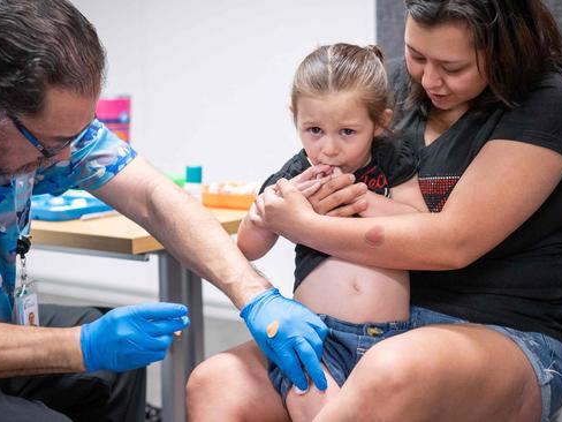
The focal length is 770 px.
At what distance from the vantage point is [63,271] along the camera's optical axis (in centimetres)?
398

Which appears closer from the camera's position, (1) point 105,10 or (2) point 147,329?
(2) point 147,329

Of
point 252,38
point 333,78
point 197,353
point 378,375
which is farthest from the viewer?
point 252,38

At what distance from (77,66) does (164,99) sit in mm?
2380

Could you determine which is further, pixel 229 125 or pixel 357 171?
pixel 229 125

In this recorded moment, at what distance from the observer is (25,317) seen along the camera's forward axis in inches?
54.8

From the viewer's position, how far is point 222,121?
3405 mm

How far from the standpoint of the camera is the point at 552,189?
1185 millimetres

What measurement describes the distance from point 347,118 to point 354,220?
168 millimetres

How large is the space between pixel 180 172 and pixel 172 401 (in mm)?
1844

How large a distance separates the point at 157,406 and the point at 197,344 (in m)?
0.89

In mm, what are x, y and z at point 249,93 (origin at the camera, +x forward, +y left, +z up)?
(3315, 136, 503)

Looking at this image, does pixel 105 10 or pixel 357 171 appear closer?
pixel 357 171

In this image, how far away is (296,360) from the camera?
1.14 m

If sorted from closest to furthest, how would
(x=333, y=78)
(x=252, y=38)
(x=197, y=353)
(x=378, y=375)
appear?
(x=378, y=375)
(x=333, y=78)
(x=197, y=353)
(x=252, y=38)

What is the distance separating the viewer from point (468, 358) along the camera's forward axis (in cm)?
106

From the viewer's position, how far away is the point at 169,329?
1242 mm

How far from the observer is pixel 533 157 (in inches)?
45.6

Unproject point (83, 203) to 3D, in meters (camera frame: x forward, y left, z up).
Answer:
(1.95, 0.50, 0.02)

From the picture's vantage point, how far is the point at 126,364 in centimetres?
124

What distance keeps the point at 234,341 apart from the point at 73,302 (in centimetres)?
107

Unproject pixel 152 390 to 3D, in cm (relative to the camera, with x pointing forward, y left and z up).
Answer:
(285, 47, -66)

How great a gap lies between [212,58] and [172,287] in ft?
5.89
